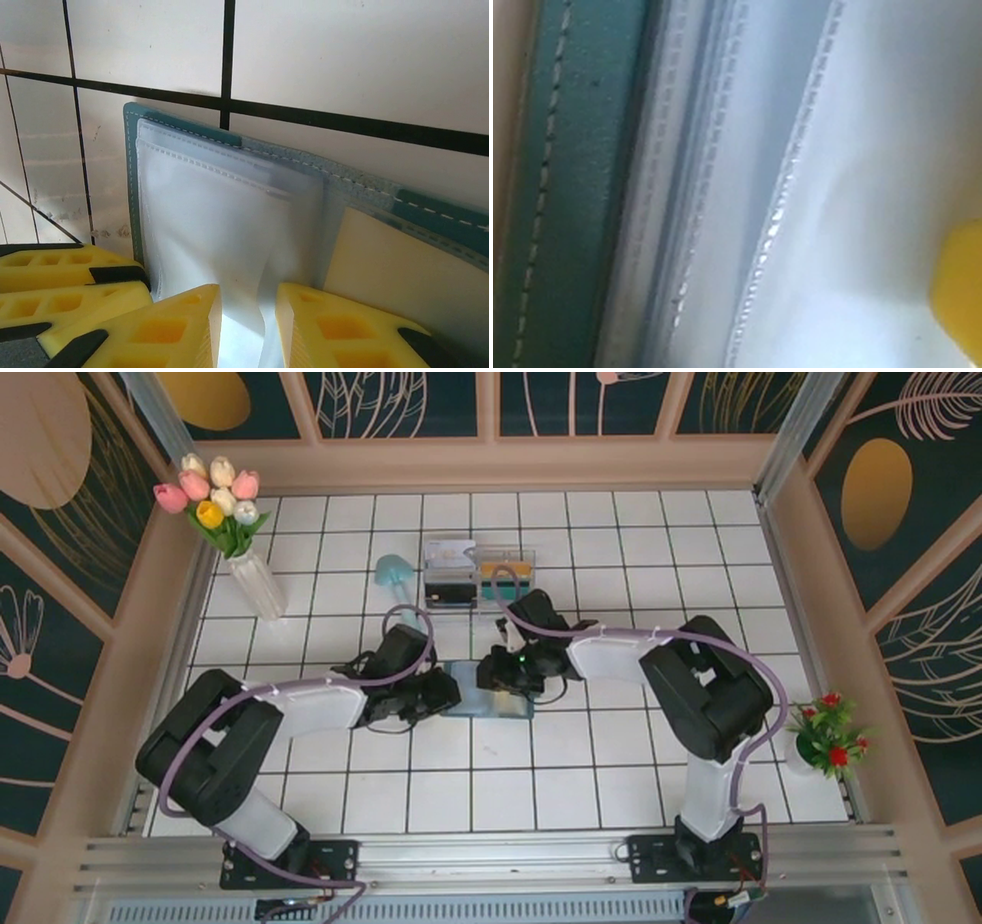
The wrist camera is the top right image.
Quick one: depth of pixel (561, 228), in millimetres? Approx. 86 millimetres.
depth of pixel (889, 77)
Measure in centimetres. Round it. Approx. 11 centimetres.
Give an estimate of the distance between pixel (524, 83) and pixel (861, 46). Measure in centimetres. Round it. Approx. 5 centimetres.
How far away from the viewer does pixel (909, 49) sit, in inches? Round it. Approx. 4 inches.
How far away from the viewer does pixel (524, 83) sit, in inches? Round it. Approx. 3 inches.
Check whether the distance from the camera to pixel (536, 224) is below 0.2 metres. Yep.
